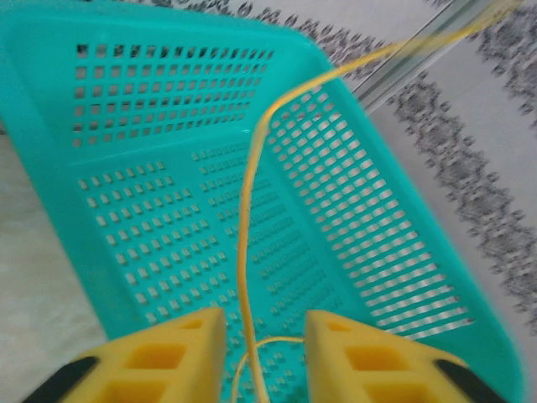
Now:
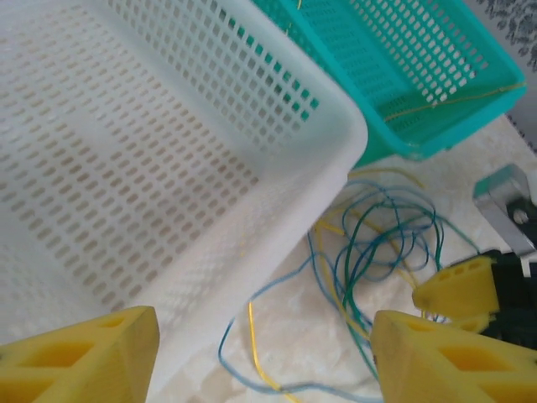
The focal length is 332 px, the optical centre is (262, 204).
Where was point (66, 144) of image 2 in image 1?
out of view
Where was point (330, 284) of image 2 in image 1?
out of view
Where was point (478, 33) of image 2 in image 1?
[461, 280]
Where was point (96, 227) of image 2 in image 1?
out of view
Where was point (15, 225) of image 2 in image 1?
out of view
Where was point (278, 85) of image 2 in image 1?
out of view
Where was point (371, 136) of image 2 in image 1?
out of view
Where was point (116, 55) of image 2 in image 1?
out of view
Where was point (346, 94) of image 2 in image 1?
out of view
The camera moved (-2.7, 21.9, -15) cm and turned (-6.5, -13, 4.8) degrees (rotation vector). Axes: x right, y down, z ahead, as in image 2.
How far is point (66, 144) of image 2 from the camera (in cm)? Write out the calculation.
In image 1: out of view, so can't triangulate
Depth by eye: about 26.7 cm
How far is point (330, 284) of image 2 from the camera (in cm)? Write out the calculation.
In image 1: out of view, so can't triangulate
Depth by eye: about 30.8 cm
